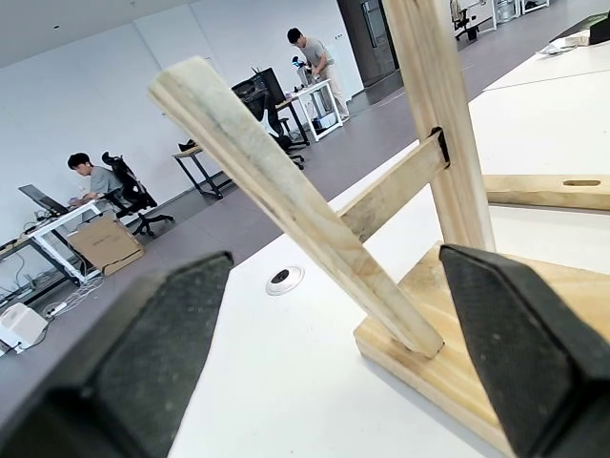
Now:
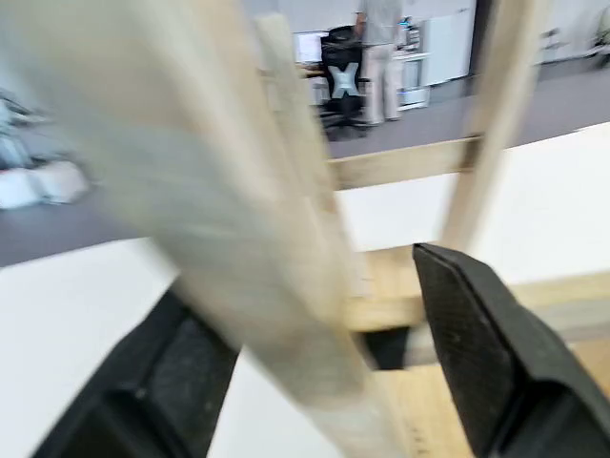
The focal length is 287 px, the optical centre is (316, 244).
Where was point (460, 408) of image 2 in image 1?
on the gripper
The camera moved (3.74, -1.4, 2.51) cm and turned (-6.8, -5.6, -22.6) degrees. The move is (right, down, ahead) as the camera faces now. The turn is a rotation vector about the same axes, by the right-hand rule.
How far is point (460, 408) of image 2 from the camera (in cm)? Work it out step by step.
In image 1: it moves with the camera, so can't triangulate
Depth ≈ 6.8 cm
